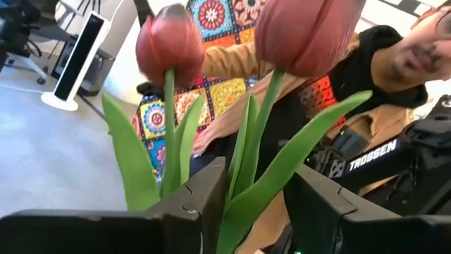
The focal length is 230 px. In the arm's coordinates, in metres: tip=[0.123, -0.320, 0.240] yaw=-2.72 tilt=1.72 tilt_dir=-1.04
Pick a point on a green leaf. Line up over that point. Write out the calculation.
Green leaf: at (130, 151)
Where the gripper would land: (248, 169)
Offset right in the picture ≈ -0.054 m
Offset up in the picture ≈ 0.011 m
Picture right, in the arm's axes = (cos(yaw), sin(yaw)) = (cos(-2.72), sin(-2.72)) = (-0.912, -0.409)
Picture up, in the arm's axes = (-sin(yaw), cos(yaw)) = (0.409, -0.912)
Move = offset right × picture right + offset up × picture up = -0.054 × (-0.912, -0.409) + 0.011 × (0.409, -0.912) = (0.054, 0.012) m
New position = tip + move = (0.123, -0.320) + (0.054, 0.012) = (0.177, -0.308) m
Distance to move = √(0.054² + 0.012²) = 0.055 m
Lined up before the move (within 0.02 m)? 0.055 ≥ 0.02, so no
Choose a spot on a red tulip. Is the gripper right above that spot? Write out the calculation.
Red tulip: at (304, 29)
Where the gripper would land: (248, 169)
Offset right in the picture ≈ -0.018 m, ignoring height (the point only appears right of the landing spot because of the viewpoint)
Offset up in the picture ≈ -0.009 m, ignoring height (the point only appears above the landing spot because of the viewpoint)
Picture right, in the arm's axes = (cos(yaw), sin(yaw)) = (cos(-2.72), sin(-2.72)) = (-0.912, -0.409)
Picture up, in the arm's axes = (-sin(yaw), cos(yaw)) = (0.409, -0.912)
Move = offset right × picture right + offset up × picture up = -0.018 × (-0.912, -0.409) + (-0.009) × (0.409, -0.912) = (0.013, 0.016) m
New position = tip + move = (0.123, -0.320) + (0.013, 0.016) = (0.136, -0.304) m
Distance to move = √(0.013² + 0.016²) = 0.021 m
Lined up (within 0.02 m)? 0.021 ≥ 0.02, so no
